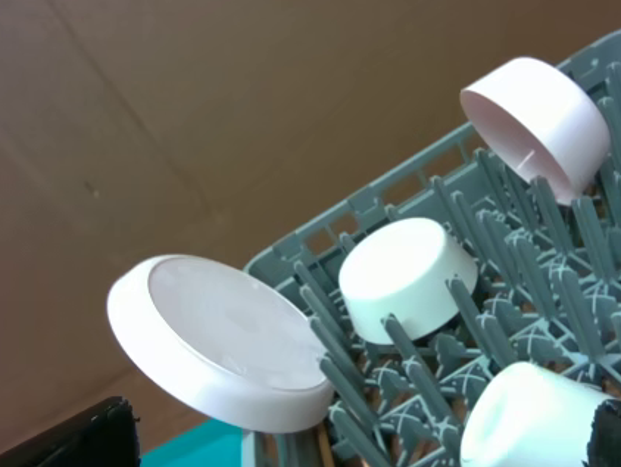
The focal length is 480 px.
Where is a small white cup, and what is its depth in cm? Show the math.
Location: (534, 117)
Endpoints: (490, 73), (592, 175)
Size in the image = √((592 − 490)² + (175 − 73)²) = 144 px
True size ≈ 9.9 cm
Distance = focal length × true size / size in the image = 480 × 9.9 / 144 = 33.0 cm
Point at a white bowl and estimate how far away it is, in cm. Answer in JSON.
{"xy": [221, 341], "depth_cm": 31.9}
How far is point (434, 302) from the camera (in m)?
0.361
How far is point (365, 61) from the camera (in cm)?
57.3
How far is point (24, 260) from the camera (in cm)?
61.2
